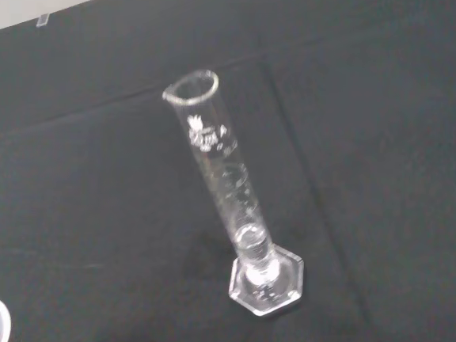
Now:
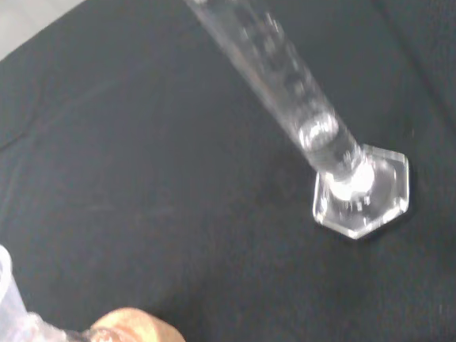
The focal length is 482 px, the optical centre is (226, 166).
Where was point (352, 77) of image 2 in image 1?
[267, 184]
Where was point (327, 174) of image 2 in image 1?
[247, 262]
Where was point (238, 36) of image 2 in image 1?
[220, 175]
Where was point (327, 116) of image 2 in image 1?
[259, 225]
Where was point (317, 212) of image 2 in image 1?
[233, 290]
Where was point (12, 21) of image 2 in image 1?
out of view
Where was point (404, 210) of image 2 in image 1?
[297, 299]
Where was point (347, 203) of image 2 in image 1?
[257, 288]
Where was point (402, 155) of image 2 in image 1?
[299, 258]
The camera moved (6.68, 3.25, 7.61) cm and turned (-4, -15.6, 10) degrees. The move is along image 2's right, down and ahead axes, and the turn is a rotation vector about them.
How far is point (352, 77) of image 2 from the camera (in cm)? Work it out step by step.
Match in image 1: (267, 184)
Lens distortion: small
Without the rotation = (267, 184) rotated by (4, 15.6, -10) degrees = (405, 131)
Parallax in y = 131 - 77 = 54 px
Pixels from centre = 131 - 166 = -35 px
Depth = (focal length * move down - pixels from centre * move ahead) / parallax = (482 * 3.25 - (-35) * 7.61) / 54 = (1566.5 - (-266.35)) / 54 = 1832.85 / 54 = 33.9 cm
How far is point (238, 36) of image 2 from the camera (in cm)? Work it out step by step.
Match in image 1: (220, 175)
Lens distortion: small
Without the rotation = (220, 175) rotated by (4, 15.6, -10) degrees = (352, 130)
Parallax in x = 352 - 238 = 114 px
Pixels from centre = 352 - 226 = 126 px
Depth = (focal length * move right - pixels from centre * move ahead) / parallax = (482 * 6.68 - 126 * 7.61) / 114 = (3219.76 - 958.86) / 114 = 2260.9 / 114 = 19.8 cm
